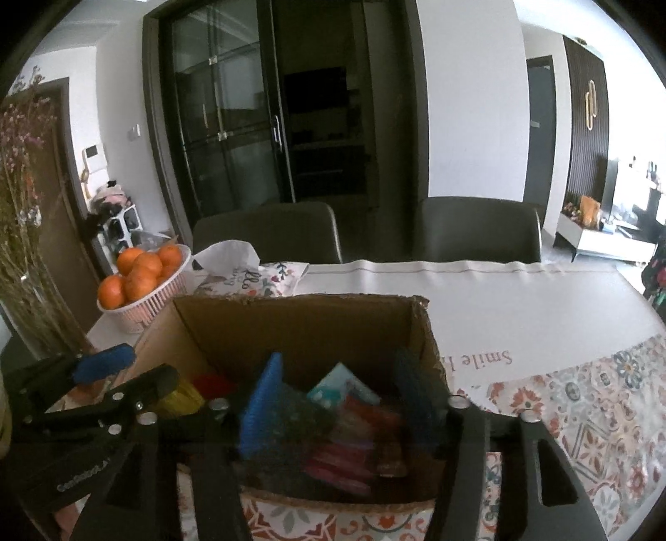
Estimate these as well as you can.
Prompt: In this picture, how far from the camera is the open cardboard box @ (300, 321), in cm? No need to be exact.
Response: 22 cm

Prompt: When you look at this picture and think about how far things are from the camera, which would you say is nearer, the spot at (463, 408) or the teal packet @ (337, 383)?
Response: the spot at (463, 408)

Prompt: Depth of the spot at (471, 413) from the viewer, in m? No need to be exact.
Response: 0.06 m

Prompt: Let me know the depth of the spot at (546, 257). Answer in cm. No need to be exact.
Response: 179 cm

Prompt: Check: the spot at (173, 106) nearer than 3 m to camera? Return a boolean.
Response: true

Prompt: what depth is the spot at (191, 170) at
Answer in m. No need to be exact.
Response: 1.32 m

